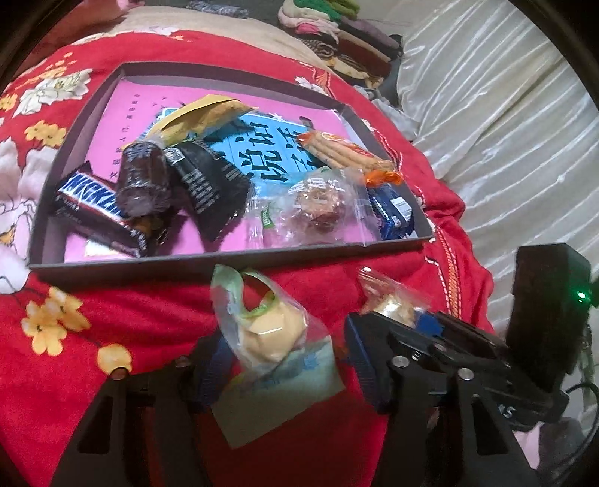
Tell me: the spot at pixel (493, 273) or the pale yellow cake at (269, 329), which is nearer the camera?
the pale yellow cake at (269, 329)
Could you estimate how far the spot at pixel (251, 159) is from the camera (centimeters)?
around 17.0 cm
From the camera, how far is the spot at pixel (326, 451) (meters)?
around 0.100 m
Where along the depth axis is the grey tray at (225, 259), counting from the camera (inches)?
around 3.7 in
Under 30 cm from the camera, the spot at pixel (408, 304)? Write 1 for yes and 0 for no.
1
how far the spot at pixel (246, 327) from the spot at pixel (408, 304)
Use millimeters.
around 113 mm
